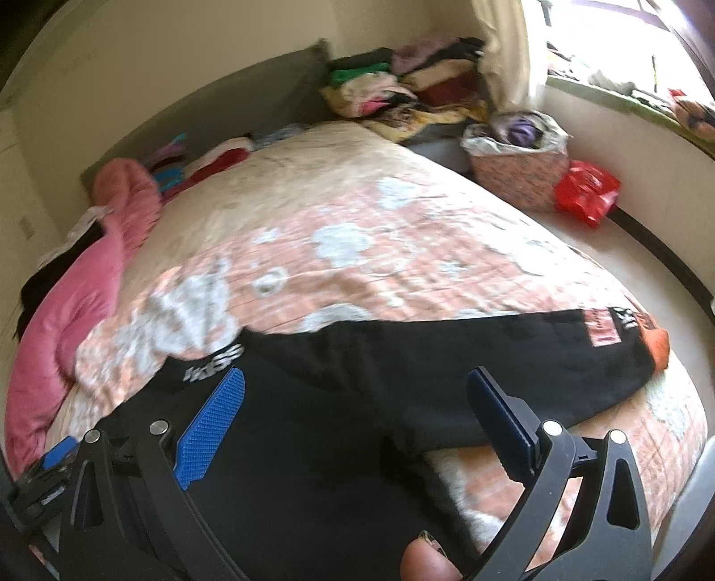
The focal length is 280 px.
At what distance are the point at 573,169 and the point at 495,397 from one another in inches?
57.22

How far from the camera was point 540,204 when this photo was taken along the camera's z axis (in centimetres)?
107.8

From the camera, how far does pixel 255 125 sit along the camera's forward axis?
149.7 cm

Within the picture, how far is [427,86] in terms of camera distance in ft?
3.82

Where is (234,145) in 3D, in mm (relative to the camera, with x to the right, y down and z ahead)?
(-749, -922, 1406)

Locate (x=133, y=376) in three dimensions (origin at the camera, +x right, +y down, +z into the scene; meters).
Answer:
(-0.374, 0.140, 0.335)

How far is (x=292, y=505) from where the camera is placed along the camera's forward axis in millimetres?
177

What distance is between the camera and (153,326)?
41.9cm

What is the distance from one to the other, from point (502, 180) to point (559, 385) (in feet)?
4.13

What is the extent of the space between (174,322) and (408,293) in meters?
0.40

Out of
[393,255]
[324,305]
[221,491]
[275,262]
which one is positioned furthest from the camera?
[275,262]

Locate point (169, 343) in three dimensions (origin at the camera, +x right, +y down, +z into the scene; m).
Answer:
(-0.309, 0.082, 0.374)

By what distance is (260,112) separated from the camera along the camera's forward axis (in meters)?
1.46

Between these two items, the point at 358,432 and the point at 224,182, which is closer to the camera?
the point at 358,432

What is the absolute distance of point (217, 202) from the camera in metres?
0.89

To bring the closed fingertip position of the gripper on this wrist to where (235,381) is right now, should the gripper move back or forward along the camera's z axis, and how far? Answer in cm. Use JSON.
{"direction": "back", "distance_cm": 2.8}

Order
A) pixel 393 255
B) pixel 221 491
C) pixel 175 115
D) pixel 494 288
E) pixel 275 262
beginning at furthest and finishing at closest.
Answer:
pixel 175 115, pixel 275 262, pixel 393 255, pixel 494 288, pixel 221 491

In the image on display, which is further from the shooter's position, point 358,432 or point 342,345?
point 342,345

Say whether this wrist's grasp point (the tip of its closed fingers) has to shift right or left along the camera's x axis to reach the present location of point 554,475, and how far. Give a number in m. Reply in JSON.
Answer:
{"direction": "right", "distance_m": 0.049}

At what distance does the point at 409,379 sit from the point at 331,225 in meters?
0.35

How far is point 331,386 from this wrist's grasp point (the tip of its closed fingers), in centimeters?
13.2

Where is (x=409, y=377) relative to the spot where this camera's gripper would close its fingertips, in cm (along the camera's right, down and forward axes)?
(4.9, 4.1, 11.2)

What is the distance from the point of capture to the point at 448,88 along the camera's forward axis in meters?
1.18

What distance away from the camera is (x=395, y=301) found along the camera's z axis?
325 millimetres

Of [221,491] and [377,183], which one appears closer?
[221,491]

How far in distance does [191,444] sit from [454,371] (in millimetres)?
223

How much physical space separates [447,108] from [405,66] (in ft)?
1.15
